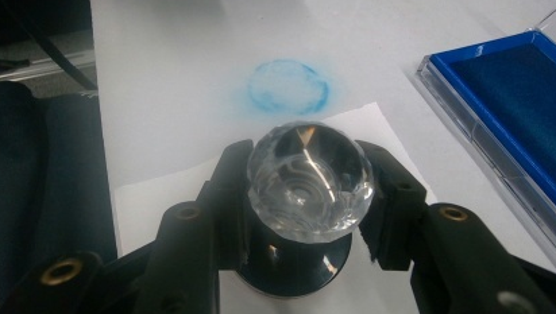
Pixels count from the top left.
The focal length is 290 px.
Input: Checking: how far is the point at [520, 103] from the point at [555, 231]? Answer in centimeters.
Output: 7.0cm.
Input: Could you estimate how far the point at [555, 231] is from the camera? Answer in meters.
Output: 0.135m.
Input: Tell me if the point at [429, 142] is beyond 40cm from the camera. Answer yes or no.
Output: No.
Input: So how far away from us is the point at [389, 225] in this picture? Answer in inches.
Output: 3.0in.
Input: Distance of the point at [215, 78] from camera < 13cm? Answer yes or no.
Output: No.
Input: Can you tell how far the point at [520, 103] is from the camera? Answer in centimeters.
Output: 16.2cm.
